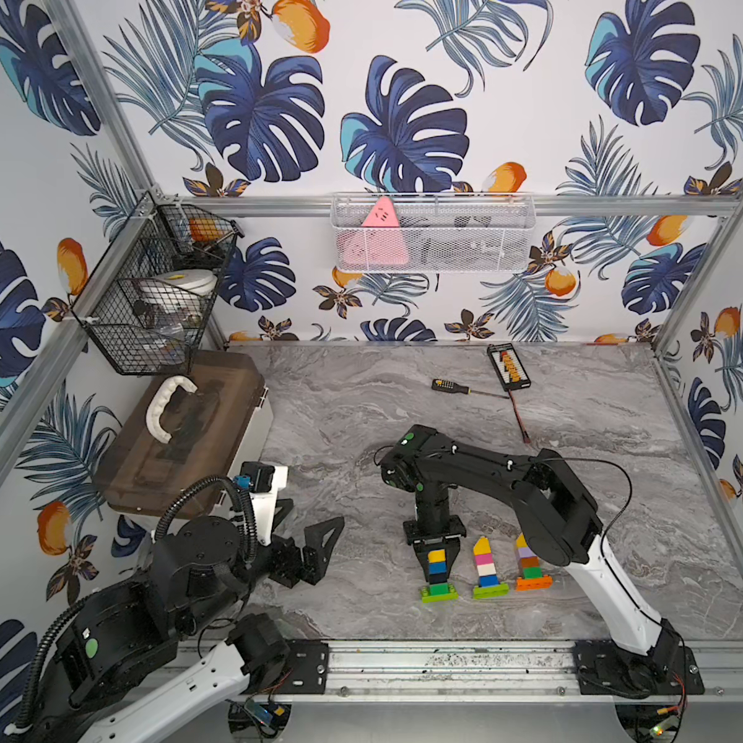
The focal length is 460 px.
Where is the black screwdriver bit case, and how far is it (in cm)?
(512, 374), 114.8 cm
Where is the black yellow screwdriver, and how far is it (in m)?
(437, 383), 1.117 m
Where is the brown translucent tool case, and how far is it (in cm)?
(189, 425), 84.1 cm
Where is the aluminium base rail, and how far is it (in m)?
(418, 669), 0.772 m
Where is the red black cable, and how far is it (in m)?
(514, 401), 1.111 m
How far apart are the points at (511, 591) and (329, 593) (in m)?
0.33
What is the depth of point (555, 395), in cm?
113.3
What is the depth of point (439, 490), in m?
0.77
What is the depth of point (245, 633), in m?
0.67
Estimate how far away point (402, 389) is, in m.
1.14
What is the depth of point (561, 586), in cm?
84.8
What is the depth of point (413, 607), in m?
0.83
